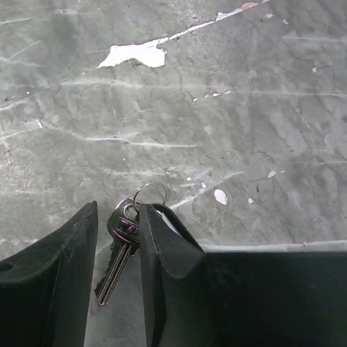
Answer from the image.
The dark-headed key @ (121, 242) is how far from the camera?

Approx. 153 millimetres.

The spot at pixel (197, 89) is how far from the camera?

Approx. 162 millimetres.

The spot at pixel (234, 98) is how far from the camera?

Approx. 165 millimetres.

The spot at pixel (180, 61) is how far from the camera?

Approx. 160 millimetres.

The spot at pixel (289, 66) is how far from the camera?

Approx. 170 millimetres.

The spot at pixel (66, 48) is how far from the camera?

Approx. 151 millimetres.

